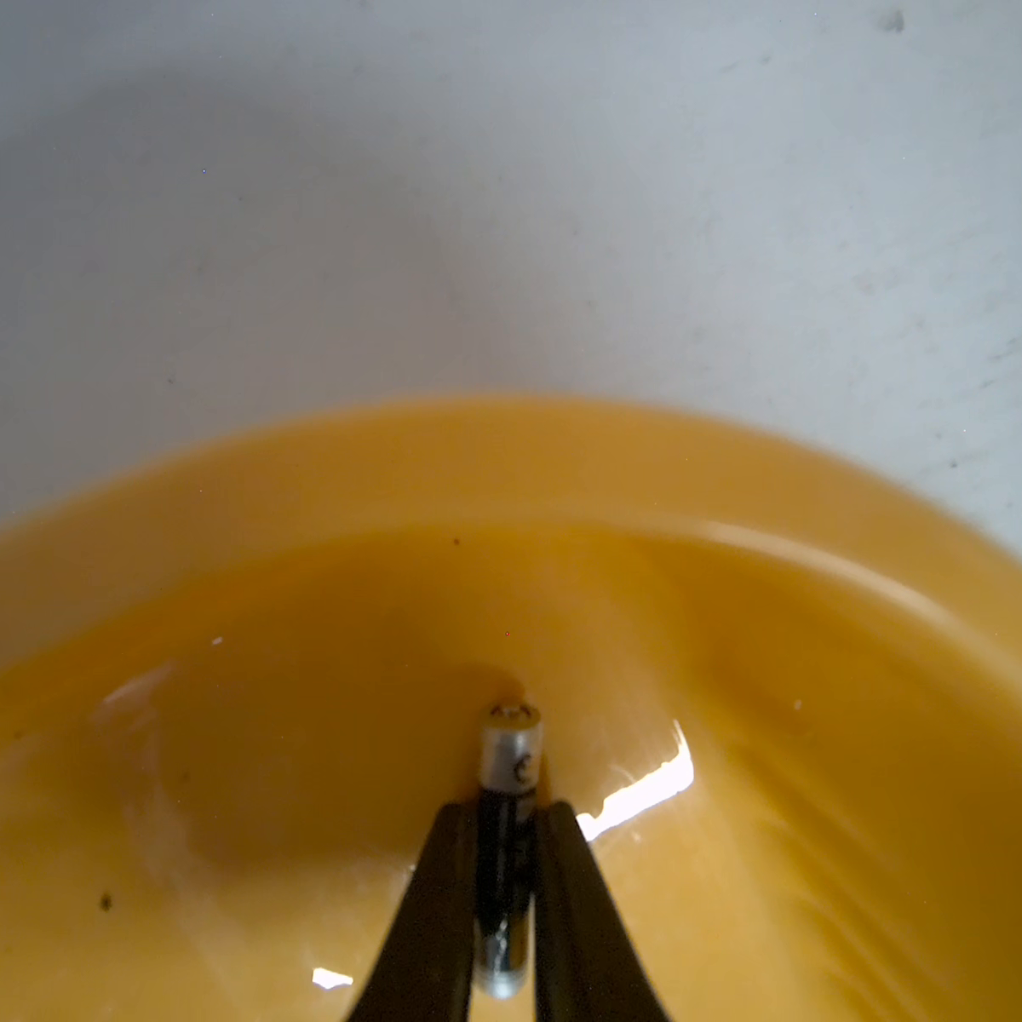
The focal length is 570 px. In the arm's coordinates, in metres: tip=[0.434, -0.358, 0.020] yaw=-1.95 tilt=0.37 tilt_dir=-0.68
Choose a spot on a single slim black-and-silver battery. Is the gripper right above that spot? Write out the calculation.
Single slim black-and-silver battery: at (506, 849)
Where the gripper would land: (510, 825)
Gap right in the image ≈ -0.002 m
Gap up in the image ≈ 0.001 m
Image right, in the arm's axes = (cos(yaw), sin(yaw)) = (cos(-1.95), sin(-1.95)) = (-0.370, -0.929)
Image up, in the arm's axes = (-sin(yaw), cos(yaw)) = (0.929, -0.370)
Move = gap right × image right + gap up × image up = -0.002 × (-0.370, -0.929) + 0.001 × (0.929, -0.370) = (0.002, 0.001) m
New position = tip + move = (0.434, -0.358) + (0.002, 0.001) = (0.436, -0.357) m
Length of the move = √(0.002² + 0.001²) = 0.002 m
Lined up (within 0.02 m)? 0.002 < 0.02, so yes
